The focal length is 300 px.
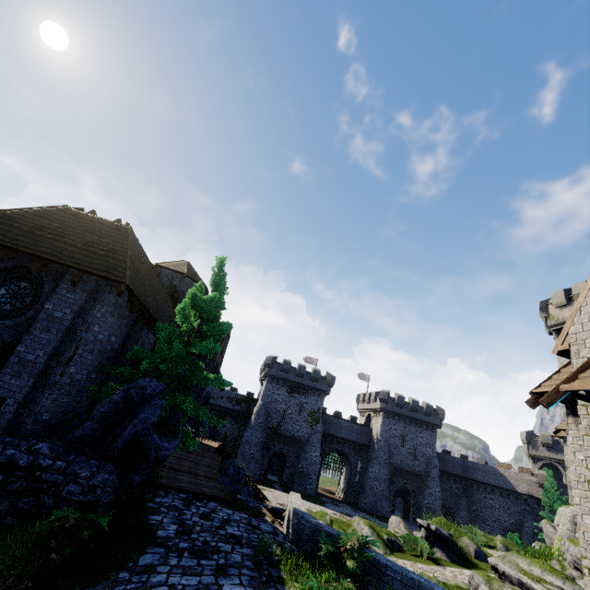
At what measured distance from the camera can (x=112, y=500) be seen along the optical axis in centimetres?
828

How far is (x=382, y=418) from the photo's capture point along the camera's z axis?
1900 inches

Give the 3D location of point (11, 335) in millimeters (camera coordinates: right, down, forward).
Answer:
(-9264, 1311, 9641)

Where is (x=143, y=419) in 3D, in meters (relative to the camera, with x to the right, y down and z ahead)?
(-4.61, 3.80, 8.98)

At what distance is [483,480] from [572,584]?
44.3 meters

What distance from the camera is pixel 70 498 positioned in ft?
26.0

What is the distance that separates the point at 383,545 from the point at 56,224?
2301 cm

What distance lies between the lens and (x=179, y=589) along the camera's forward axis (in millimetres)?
5406

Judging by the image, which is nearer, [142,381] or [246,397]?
[142,381]

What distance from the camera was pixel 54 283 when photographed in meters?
10.5

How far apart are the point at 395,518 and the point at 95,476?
805 inches

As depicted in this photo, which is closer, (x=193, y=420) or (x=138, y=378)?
(x=138, y=378)

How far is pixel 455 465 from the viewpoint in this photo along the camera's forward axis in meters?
48.6

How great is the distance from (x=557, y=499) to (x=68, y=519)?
169 ft

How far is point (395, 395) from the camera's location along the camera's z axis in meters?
49.6

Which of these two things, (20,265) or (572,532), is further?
(572,532)

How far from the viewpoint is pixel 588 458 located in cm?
540

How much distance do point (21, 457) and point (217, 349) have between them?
6.59 m

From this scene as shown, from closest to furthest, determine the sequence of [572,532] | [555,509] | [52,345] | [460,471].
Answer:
[52,345] → [572,532] → [555,509] → [460,471]

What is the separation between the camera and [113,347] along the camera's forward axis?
1219 centimetres

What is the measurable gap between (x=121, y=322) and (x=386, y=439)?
46525 millimetres

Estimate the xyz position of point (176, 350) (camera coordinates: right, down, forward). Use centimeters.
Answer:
(-467, 220, 1163)

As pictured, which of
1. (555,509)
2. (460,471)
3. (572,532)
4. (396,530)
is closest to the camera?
(396,530)
